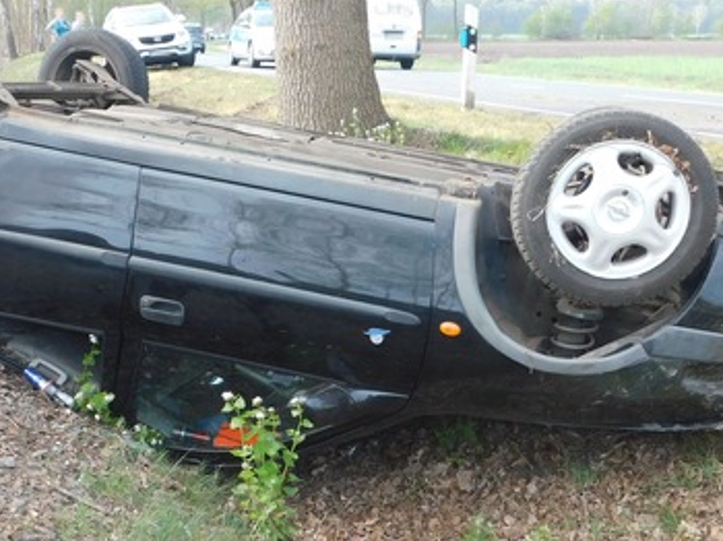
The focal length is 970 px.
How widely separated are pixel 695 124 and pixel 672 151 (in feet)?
31.8

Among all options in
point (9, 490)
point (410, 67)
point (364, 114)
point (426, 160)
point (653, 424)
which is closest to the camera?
point (9, 490)

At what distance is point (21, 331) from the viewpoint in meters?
4.05

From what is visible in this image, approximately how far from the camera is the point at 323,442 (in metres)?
4.07

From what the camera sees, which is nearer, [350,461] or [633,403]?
[633,403]

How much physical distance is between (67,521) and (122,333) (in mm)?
882

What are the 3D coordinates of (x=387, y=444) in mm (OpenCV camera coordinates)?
(121, 841, 4651)

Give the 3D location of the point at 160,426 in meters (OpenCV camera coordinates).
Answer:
(-0.87, 0.68, 4.11)

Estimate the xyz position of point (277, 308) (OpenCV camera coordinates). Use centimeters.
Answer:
(-33, 15, 376)

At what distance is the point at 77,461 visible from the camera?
3727mm

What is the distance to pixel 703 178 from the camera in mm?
3698

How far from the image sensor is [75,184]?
3.86 m

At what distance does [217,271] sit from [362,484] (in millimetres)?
1369

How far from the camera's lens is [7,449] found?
3.61 meters

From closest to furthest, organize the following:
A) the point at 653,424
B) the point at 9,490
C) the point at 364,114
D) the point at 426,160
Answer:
the point at 9,490 < the point at 653,424 < the point at 426,160 < the point at 364,114

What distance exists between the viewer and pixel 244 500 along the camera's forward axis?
13.1 feet

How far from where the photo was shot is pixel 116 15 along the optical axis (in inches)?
1053

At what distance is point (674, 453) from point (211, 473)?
200 centimetres

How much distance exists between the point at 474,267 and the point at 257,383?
99cm

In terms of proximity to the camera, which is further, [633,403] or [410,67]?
[410,67]

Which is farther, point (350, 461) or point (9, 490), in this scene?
point (350, 461)

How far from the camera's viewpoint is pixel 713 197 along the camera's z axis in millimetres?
3710

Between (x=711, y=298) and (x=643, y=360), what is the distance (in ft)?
1.09
